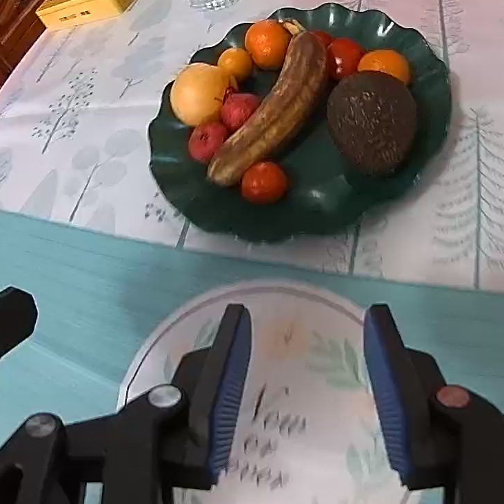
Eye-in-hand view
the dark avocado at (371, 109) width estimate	6 cm.
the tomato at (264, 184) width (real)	3 cm.
